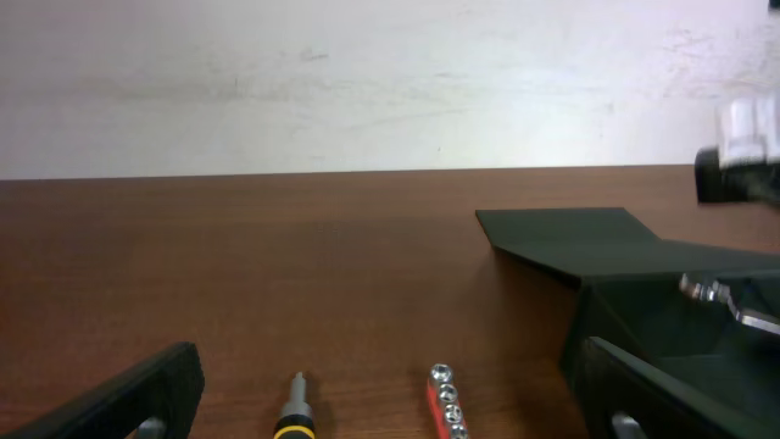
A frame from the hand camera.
In the camera picture, the vertical way to aim at the screwdriver is down.
The depth of the screwdriver is 0.246 metres.
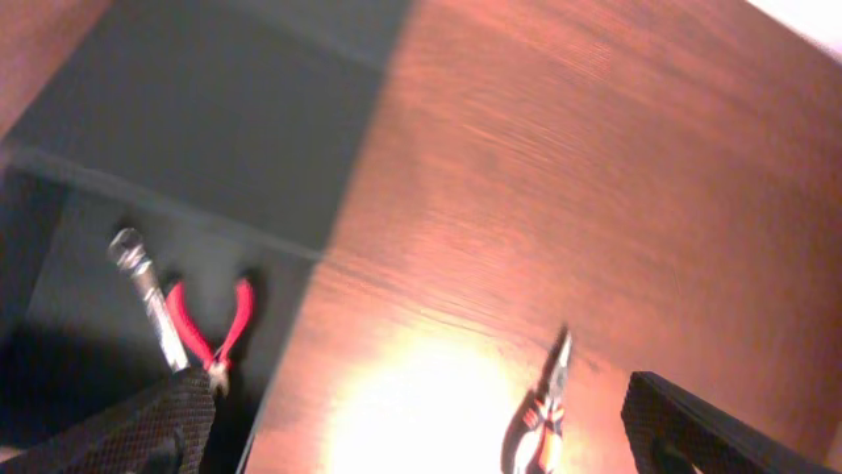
In the camera picture, the vertical way to aim at the pliers at (536, 440) is down.
The depth of the pliers at (536, 440) is 0.445 metres.
